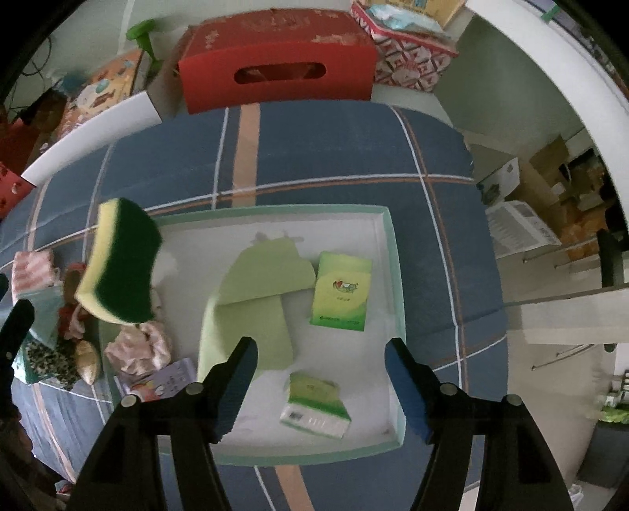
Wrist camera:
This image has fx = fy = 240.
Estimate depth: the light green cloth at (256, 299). 183mm.
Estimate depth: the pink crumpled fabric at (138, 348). 169mm.
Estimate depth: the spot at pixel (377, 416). 209mm.
